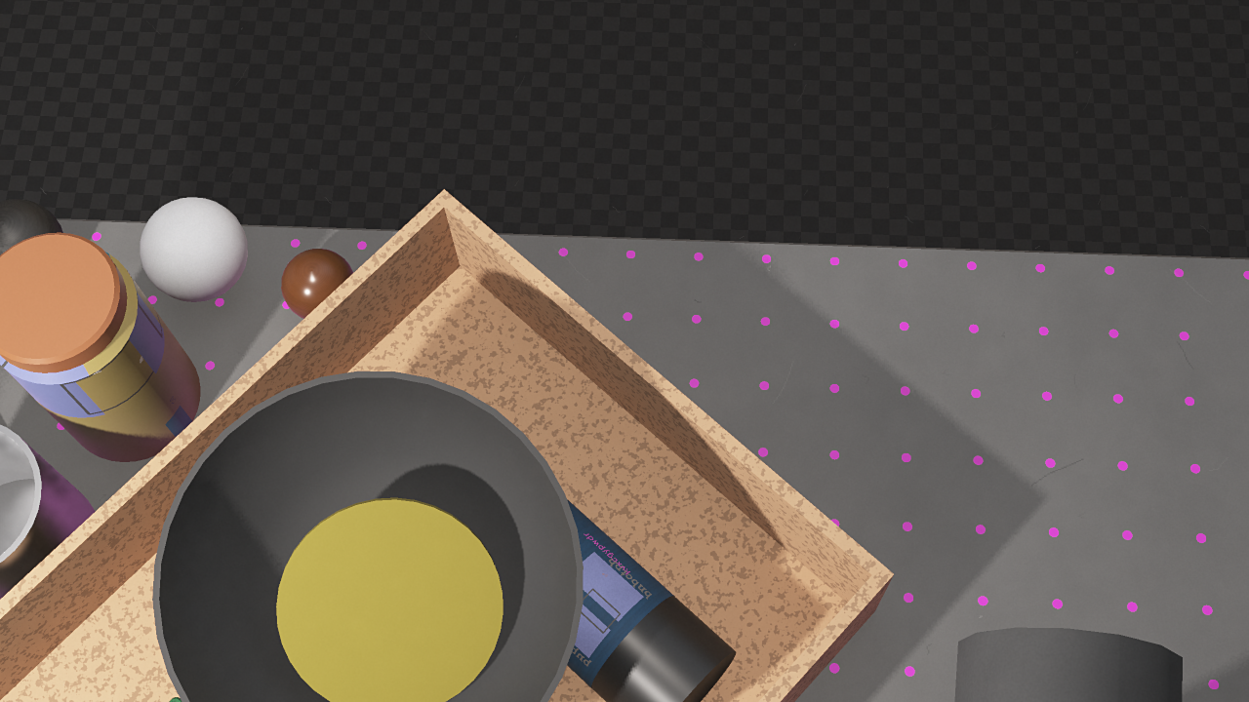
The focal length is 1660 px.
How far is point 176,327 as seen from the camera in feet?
3.005

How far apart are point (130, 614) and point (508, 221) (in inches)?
40.68

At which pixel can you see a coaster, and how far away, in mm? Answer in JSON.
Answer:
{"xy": [389, 604], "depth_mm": 771}

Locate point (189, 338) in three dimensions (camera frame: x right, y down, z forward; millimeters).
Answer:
(-238, -7, 913)

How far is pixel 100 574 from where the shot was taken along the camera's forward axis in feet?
2.725

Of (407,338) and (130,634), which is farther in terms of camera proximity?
(407,338)

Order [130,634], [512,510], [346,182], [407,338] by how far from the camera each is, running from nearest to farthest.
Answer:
[512,510] < [130,634] < [407,338] < [346,182]

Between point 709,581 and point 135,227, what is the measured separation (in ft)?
1.250

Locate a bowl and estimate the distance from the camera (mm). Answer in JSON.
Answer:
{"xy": [329, 471], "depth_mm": 802}

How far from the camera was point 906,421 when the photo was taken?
0.886 metres

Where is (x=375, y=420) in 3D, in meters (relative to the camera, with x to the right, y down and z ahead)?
(-0.118, 0.033, 0.789)

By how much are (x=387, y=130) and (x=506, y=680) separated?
1203 mm

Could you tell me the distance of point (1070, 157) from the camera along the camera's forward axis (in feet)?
6.083

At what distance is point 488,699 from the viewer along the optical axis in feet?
2.538

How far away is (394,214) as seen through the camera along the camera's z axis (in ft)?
6.059

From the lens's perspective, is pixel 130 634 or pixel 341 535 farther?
pixel 130 634

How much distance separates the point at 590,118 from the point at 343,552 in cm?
118.0

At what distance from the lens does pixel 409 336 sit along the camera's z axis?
2.977ft

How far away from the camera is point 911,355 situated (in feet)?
2.952
